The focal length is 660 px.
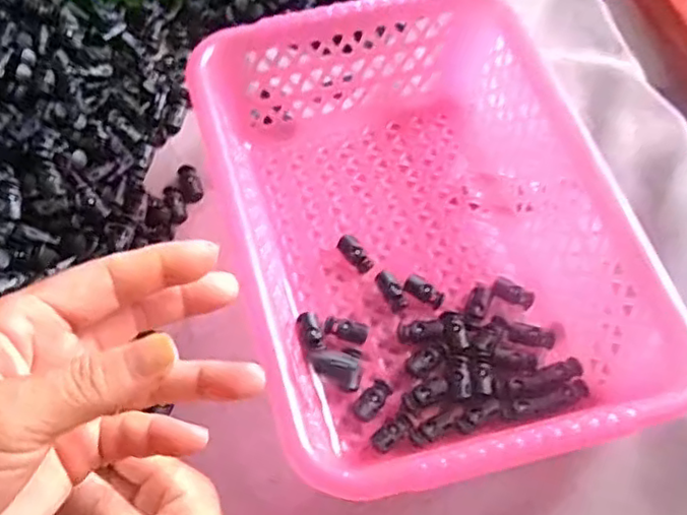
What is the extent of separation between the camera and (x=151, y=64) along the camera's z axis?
1.772ft

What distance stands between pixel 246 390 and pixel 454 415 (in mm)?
174

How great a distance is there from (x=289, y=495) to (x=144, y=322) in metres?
0.15

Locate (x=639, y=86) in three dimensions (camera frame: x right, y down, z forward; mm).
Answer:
(222, -123, 543)

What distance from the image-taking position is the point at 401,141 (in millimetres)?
504

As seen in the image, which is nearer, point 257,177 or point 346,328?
point 346,328

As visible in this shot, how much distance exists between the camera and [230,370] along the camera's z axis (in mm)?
250

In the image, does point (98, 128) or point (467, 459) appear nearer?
point (467, 459)

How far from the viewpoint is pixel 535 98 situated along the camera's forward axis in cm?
44.2

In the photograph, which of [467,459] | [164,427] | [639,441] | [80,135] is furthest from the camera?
[80,135]

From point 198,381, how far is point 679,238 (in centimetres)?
36.5

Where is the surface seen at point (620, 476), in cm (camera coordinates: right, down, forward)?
(15.3, 12.4, 36.2)

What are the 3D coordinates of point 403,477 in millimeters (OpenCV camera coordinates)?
(28, 103, 295)

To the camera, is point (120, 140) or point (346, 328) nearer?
point (346, 328)

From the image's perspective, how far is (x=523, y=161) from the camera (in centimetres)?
45.6

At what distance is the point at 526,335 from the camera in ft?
1.35

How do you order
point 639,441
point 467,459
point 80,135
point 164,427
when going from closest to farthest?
point 164,427, point 467,459, point 639,441, point 80,135

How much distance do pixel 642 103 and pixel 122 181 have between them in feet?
1.28

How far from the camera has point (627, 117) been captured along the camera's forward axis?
53.0 cm

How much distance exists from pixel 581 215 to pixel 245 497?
0.26 meters

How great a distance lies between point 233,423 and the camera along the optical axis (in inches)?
14.90

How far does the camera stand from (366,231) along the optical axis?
461 mm

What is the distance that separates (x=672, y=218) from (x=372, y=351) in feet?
0.77
